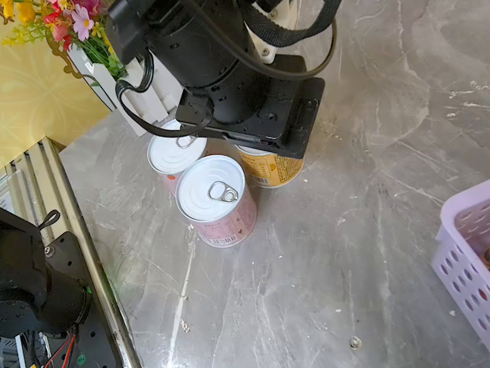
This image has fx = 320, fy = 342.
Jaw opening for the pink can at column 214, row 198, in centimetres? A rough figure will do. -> 7 cm
